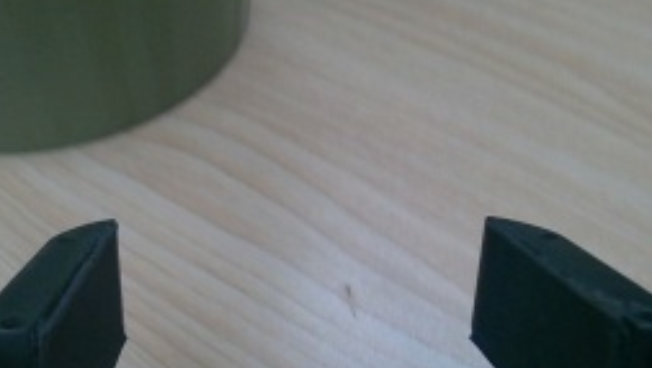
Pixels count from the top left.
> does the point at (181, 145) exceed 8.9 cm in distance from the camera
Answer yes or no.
yes
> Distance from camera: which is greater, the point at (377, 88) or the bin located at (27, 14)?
point at (377, 88)
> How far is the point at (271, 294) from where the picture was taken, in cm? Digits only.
15.6
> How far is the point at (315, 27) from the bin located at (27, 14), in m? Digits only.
0.122
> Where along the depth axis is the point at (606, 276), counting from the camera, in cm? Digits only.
8.2
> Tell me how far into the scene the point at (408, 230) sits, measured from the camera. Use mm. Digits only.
175
